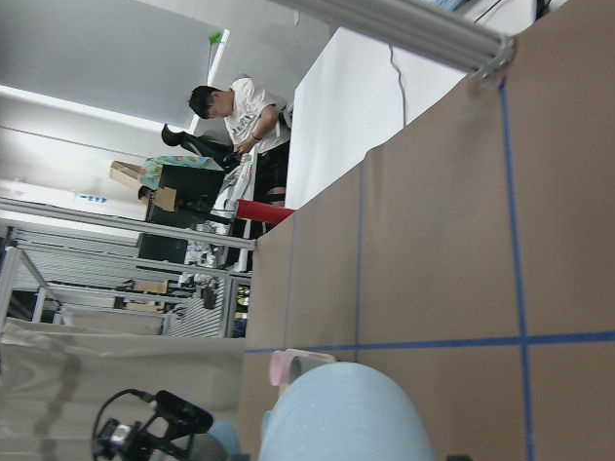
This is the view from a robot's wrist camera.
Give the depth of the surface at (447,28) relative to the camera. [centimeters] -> That's 57.1 cm.
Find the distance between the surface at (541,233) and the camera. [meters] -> 0.529 m, roughly.
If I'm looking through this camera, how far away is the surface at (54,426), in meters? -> The surface at (54,426) sits about 1.812 m away.
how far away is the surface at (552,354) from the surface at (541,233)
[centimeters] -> It's about 13.8 cm.
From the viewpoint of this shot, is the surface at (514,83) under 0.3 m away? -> No.
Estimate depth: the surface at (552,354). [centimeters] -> Its depth is about 49.0 cm.
